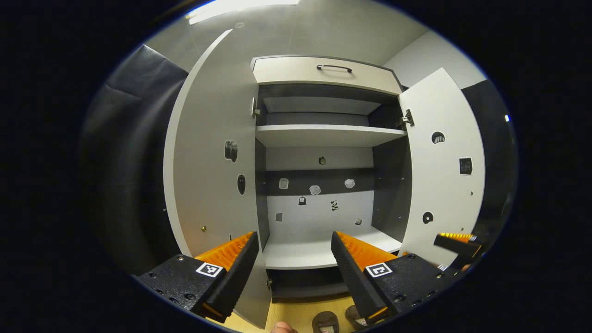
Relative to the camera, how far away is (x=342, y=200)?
0.595 meters

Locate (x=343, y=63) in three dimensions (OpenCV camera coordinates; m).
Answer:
(0.165, -0.422, 0.379)

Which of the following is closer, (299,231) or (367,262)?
(367,262)

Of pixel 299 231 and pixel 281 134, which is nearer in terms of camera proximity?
pixel 281 134

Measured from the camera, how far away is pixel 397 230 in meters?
0.399

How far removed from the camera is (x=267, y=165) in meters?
0.601

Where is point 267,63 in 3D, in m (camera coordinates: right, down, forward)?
(-0.102, -0.411, 0.382)

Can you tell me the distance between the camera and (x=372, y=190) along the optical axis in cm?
59.5

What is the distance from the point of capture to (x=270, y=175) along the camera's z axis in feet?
1.966

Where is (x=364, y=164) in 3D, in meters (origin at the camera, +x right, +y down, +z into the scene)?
(0.295, -0.019, 0.600)

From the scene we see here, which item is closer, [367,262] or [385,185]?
[367,262]

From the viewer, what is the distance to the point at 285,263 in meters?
0.378

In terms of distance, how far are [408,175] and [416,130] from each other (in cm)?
16.5

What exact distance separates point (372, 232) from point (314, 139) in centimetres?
49.7

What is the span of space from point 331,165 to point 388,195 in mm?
273

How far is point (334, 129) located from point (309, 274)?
0.629 m

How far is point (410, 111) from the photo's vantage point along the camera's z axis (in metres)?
0.336

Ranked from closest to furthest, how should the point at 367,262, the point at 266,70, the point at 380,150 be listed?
the point at 367,262, the point at 266,70, the point at 380,150

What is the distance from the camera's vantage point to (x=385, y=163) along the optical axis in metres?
0.506

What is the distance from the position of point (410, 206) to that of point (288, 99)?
1.997ft

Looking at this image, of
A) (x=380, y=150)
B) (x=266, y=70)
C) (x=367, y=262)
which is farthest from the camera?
(x=380, y=150)

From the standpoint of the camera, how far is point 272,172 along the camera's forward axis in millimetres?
600

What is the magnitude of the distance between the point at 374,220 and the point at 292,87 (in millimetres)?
686
